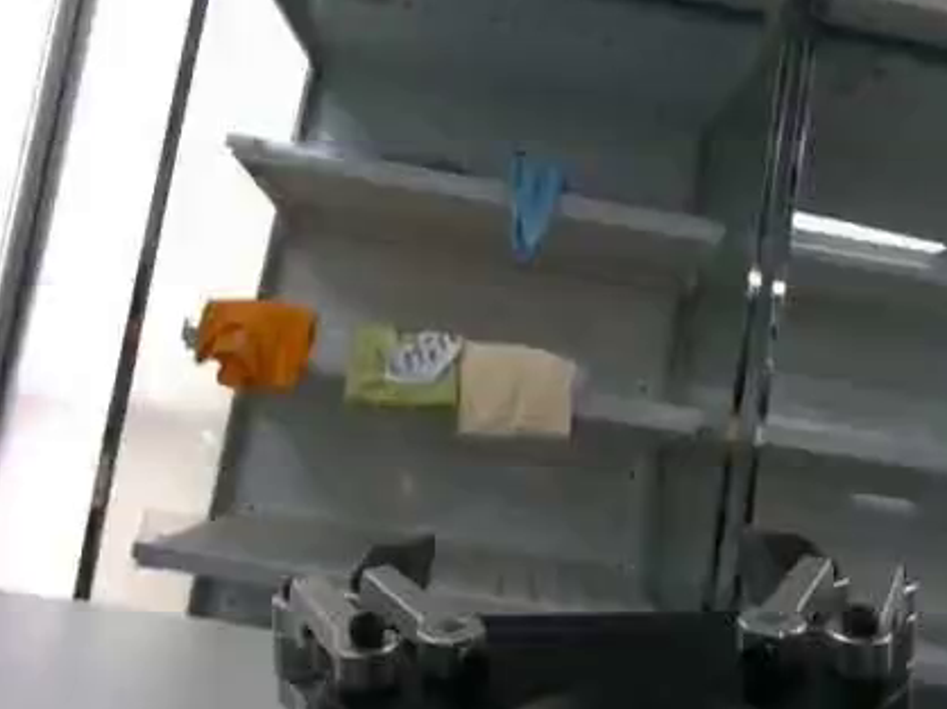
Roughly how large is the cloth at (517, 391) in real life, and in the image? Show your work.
Actual span ≈ 18.9 cm
Endpoints: (459, 388), (573, 394)
Span in the image = √((573 - 459)² + (394 - 388)²) = 114 px
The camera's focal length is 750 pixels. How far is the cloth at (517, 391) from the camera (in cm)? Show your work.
Distance = focal length × actual span / span in the image = 750 × 18.9 / 114 = 124.3 cm
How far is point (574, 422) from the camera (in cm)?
129.0
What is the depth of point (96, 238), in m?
1.843
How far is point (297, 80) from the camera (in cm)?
163.3
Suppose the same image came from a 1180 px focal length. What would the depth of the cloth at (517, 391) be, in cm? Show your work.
Distance = focal length × actual span / span in the image = 1180 × 18.9 / 114 = 195.6 cm
